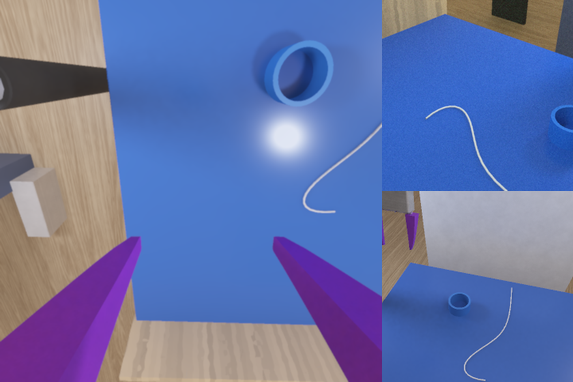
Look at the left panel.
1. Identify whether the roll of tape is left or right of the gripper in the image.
right
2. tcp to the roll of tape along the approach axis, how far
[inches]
11.6
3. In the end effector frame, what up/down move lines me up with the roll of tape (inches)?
up: 5.7
